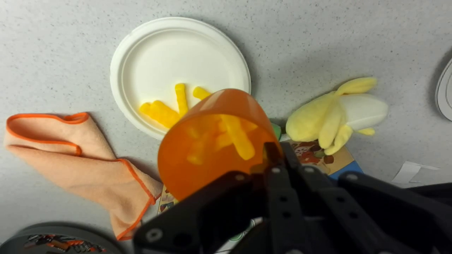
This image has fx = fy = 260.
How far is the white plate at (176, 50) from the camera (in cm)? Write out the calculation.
Actual span ≈ 16.8 cm
Edge pixels: (115, 100), (231, 40)
Apparent span = √((231 - 115)² + (100 - 40)²) = 131 px
Distance from the camera = focal length × actual span / apparent span = 260 × 16.8 / 131 = 33.3 cm
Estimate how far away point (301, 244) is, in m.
0.073
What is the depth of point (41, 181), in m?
0.439
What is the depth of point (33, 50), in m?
0.316
